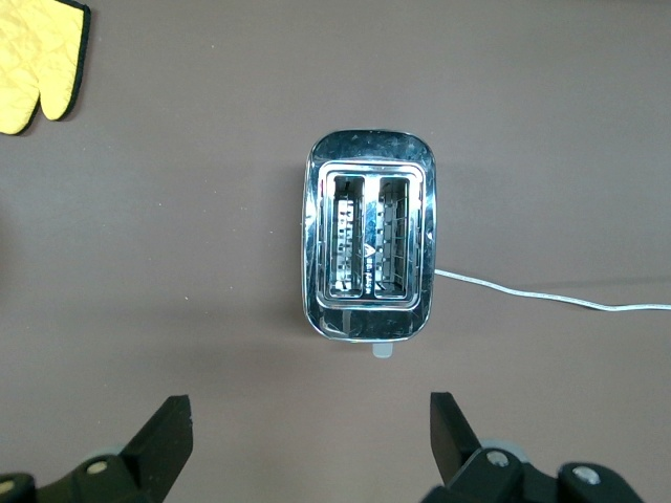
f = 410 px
pixel (84,256) distance from lens: 640 mm
lens-to-toaster @ (369,246) distance: 470 mm
pixel (349,386) camera depth: 658 mm
